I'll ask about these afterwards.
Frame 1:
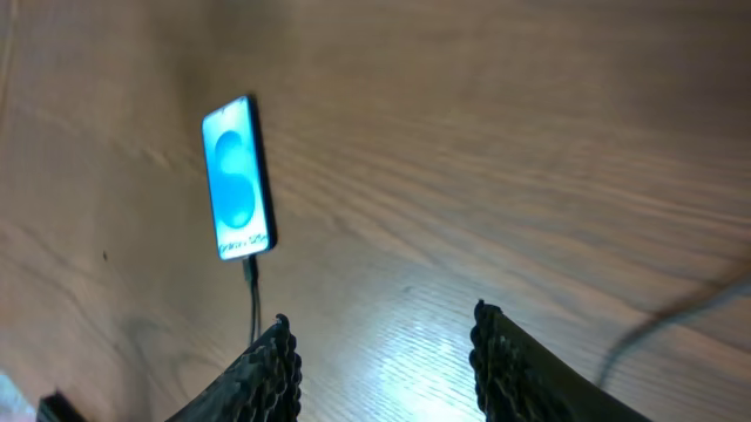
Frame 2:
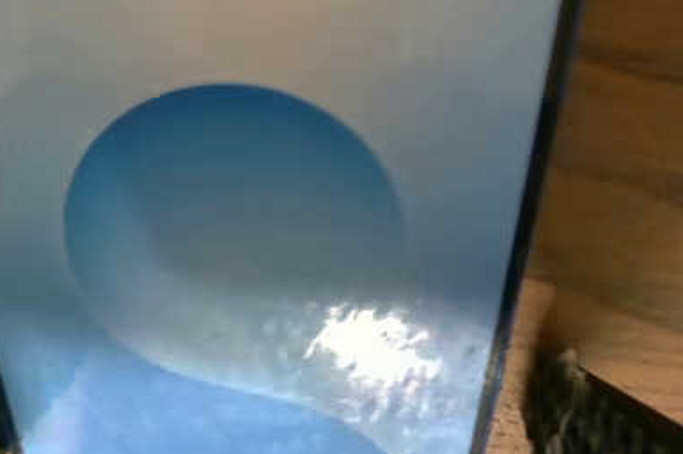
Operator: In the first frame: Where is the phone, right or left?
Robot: left
